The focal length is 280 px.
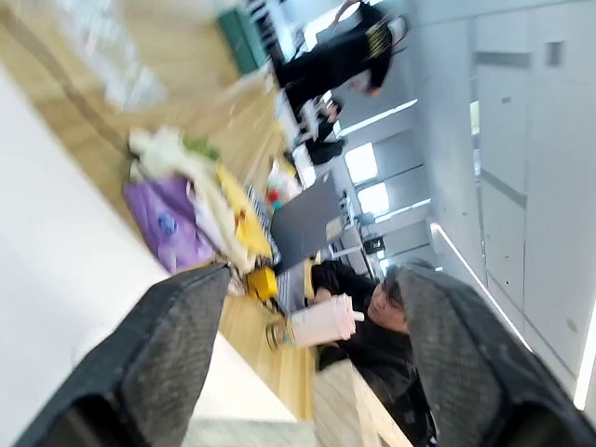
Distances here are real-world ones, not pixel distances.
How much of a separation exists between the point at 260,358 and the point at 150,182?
38.7 cm

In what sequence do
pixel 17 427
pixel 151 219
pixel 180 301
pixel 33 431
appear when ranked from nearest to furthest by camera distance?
pixel 33 431 → pixel 180 301 → pixel 17 427 → pixel 151 219

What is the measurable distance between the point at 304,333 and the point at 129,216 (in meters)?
0.397

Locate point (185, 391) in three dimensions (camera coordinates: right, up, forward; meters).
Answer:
(-0.030, -0.037, 0.072)

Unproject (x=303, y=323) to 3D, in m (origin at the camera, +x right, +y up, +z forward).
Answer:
(-0.005, -0.170, 0.605)

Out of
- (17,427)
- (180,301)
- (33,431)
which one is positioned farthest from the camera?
(17,427)

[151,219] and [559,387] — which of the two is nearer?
[559,387]

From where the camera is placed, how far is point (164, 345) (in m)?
0.062

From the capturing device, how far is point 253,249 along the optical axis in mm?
524

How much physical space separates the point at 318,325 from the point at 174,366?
0.555 meters

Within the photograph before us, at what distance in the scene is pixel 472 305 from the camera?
6.6 cm

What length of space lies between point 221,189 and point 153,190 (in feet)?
0.357

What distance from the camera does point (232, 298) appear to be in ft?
1.792

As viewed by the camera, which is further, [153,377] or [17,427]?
[17,427]

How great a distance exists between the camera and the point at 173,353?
0.065m

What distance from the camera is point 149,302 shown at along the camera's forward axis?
0.215 ft

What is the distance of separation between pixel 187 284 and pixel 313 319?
1.818 feet

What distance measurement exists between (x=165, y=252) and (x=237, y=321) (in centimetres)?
21.2

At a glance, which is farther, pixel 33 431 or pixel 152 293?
pixel 152 293

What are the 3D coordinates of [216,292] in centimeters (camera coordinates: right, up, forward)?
(-2.8, -1.5, 8.9)

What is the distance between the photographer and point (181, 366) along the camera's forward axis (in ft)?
0.226

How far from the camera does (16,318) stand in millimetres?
221

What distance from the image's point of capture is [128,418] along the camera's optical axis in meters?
0.054
